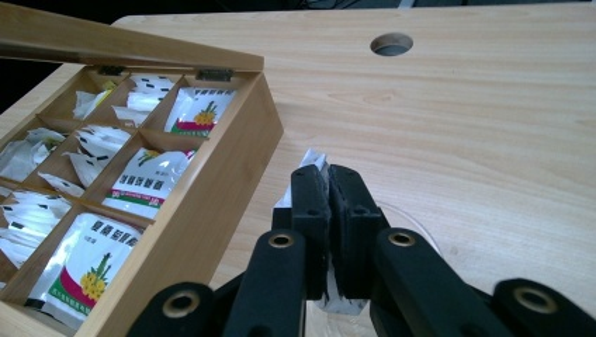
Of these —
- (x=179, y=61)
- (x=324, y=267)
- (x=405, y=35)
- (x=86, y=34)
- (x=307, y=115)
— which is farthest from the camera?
(x=405, y=35)

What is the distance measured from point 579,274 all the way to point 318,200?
210 mm

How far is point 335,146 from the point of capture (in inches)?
11.54

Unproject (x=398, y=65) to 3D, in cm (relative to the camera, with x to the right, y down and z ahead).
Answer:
(11.4, -11.7, 34.5)

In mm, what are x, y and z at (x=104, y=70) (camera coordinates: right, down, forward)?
(-206, -104, 325)

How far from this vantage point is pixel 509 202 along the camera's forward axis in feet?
0.746

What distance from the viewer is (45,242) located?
0.641 ft

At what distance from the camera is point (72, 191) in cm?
23.2

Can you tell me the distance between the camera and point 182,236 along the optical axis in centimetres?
19.8

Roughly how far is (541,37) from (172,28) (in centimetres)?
52.9

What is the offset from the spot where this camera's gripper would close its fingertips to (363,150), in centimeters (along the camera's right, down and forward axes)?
(5.2, -2.3, 17.1)

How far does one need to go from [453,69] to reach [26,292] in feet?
1.319

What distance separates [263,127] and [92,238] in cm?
15.4

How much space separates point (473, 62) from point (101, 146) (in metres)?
0.364

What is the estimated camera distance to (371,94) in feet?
1.064

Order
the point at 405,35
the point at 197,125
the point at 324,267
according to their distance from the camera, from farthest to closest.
the point at 405,35
the point at 197,125
the point at 324,267

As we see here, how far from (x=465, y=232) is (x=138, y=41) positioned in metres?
0.239

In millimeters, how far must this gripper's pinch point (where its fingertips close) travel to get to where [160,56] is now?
116

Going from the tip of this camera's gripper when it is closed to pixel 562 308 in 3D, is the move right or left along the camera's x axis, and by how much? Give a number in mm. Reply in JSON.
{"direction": "right", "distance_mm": 36}

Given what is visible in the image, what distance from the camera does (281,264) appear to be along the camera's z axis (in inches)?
2.45

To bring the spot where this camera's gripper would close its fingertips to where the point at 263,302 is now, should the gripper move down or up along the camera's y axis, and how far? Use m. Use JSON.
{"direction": "down", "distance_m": 0.017}

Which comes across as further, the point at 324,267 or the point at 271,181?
the point at 271,181

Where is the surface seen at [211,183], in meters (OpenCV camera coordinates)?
(-0.061, 0.011, 0.219)

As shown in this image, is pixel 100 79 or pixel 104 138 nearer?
pixel 104 138

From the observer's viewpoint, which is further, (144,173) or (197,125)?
(197,125)

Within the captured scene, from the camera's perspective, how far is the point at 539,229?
21.2cm

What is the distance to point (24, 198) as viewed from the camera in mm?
224
